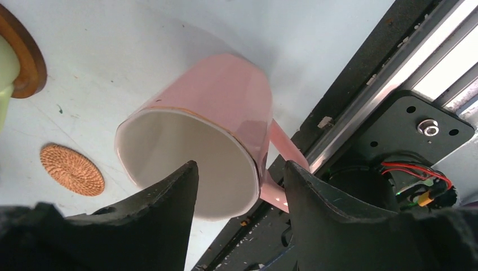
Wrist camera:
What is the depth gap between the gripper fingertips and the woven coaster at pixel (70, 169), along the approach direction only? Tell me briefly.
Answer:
Estimated 10.3 centimetres.
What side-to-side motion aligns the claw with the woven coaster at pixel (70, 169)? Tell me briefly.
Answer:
From here, 24.6 centimetres left.
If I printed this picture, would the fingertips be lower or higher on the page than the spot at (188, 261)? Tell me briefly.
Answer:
In the picture, the fingertips appear higher than the spot at (188, 261).
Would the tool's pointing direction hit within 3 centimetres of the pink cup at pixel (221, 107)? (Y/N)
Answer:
N
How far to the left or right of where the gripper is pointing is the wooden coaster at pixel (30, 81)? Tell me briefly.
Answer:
For the wooden coaster at pixel (30, 81): 22.6 centimetres left.
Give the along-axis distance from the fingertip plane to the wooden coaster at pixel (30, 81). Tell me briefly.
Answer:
Around 12.9 centimetres forward.
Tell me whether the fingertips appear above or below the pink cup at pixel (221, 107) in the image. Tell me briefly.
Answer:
The fingertips appear below the pink cup at pixel (221, 107) in the image.
